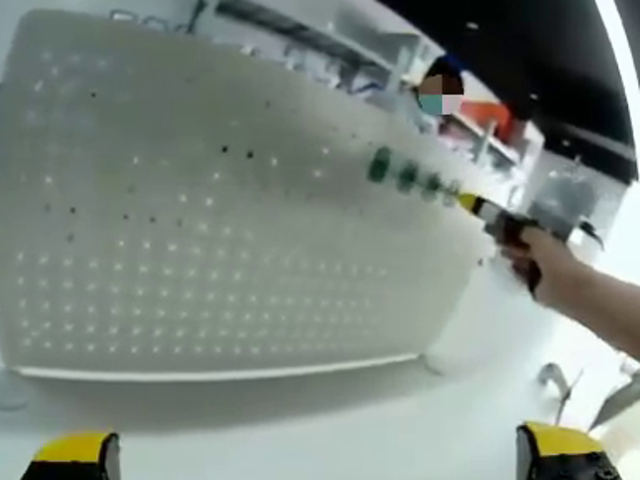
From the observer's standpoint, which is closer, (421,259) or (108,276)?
(108,276)

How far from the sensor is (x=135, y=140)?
0.863 feet

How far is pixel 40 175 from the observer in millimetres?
228

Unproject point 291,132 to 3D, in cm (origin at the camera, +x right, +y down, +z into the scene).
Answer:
(-2.7, -10.6, 33.3)

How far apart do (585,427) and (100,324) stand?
953 millimetres

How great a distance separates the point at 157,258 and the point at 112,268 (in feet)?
0.15

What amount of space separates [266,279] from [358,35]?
3149 mm

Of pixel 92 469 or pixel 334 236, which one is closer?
pixel 92 469

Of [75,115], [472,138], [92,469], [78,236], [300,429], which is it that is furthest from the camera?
[472,138]

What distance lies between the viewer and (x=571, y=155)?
13.991 ft

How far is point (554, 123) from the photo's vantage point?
3.93 metres

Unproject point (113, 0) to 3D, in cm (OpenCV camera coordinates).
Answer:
(-145.6, -176.8, 178.5)

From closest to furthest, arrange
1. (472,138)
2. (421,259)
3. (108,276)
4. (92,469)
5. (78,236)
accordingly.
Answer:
(92,469)
(78,236)
(108,276)
(421,259)
(472,138)

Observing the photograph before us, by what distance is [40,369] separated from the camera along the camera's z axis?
0.29m

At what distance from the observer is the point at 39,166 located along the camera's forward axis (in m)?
0.22

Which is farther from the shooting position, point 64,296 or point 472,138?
point 472,138

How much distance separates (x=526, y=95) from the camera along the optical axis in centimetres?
357.3

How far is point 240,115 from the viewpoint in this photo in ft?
0.99

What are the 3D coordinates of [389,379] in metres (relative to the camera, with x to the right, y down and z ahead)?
(0.119, 0.233, 0.554)

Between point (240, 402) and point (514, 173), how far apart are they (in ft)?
16.34

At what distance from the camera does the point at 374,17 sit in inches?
111.65

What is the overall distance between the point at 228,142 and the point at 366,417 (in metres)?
0.39

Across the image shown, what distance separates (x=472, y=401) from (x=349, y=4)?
3.22 m
